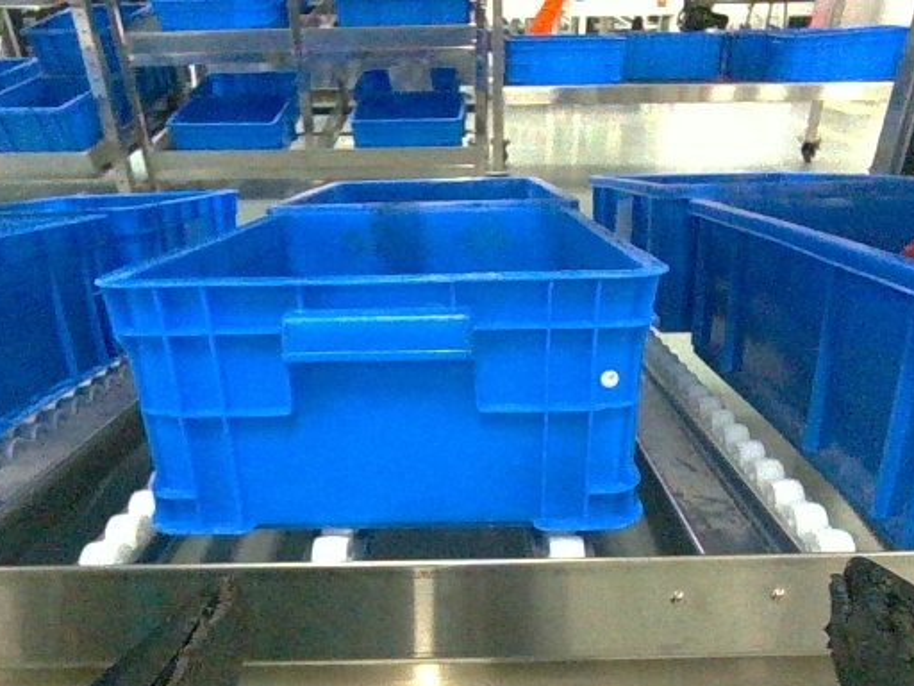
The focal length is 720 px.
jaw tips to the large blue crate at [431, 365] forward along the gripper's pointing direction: 296 mm
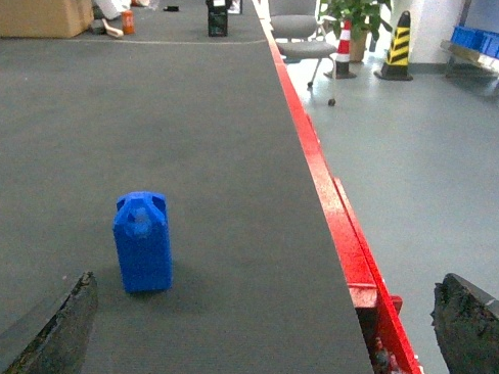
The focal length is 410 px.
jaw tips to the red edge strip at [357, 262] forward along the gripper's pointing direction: 276 mm
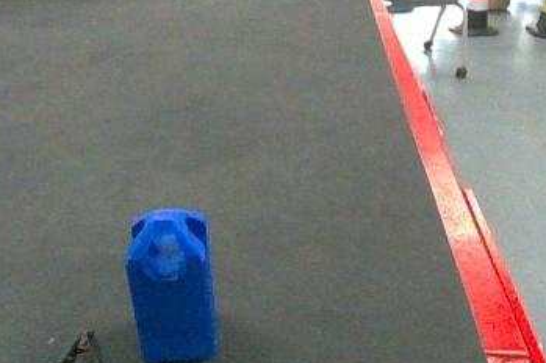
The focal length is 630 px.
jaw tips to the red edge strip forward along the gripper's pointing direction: 276 mm
